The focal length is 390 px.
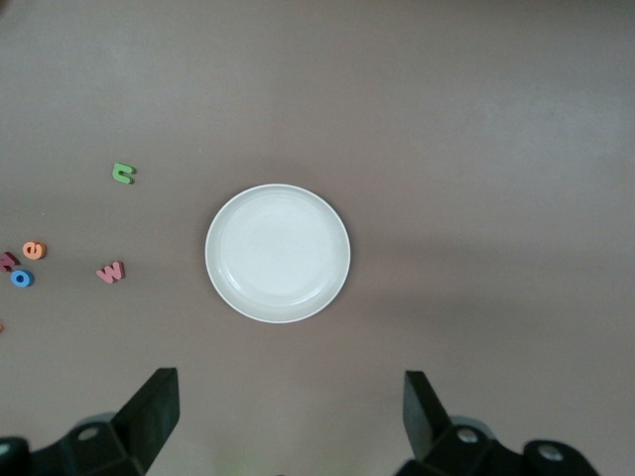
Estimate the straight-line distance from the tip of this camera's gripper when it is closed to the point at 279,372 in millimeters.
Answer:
455

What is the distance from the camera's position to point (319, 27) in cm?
48.3

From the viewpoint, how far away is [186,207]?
531 millimetres

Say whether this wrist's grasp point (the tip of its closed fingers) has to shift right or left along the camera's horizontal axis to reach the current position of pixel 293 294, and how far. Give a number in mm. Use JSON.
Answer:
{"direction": "left", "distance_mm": 28}

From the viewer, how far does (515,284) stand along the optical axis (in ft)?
1.861

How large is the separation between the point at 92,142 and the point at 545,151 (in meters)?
0.614

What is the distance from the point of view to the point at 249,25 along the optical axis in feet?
1.576

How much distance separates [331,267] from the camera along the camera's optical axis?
1.784ft

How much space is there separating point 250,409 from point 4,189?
0.473m

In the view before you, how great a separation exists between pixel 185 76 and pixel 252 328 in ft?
1.184

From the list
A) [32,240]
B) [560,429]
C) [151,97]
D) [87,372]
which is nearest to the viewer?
[151,97]

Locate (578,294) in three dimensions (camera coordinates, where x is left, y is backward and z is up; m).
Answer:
(-0.390, -0.573, -0.082)

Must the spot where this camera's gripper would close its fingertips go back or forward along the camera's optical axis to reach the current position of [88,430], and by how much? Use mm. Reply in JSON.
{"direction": "back", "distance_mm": 56}

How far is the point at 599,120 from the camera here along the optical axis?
0.518m

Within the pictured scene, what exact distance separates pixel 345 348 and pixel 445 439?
1.621 feet

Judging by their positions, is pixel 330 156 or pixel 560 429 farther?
pixel 560 429

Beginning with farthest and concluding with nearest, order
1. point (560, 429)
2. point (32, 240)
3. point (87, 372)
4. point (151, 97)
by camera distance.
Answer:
1. point (560, 429)
2. point (87, 372)
3. point (32, 240)
4. point (151, 97)

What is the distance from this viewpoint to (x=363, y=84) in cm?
50.0

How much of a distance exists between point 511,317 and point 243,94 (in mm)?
503

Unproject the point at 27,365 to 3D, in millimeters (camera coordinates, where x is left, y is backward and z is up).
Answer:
(446, -579, -192)

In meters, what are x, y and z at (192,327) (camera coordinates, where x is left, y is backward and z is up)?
(0.190, -0.572, -0.132)

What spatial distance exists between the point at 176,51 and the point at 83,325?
0.414m

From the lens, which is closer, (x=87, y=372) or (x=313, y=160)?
(x=313, y=160)

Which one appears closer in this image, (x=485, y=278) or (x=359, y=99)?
(x=359, y=99)

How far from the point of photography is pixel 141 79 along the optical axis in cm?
49.2

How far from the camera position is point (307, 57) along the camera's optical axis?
49.1cm

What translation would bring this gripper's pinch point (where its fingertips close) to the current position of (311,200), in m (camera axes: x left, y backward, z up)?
(0.001, -0.352, 0.112)
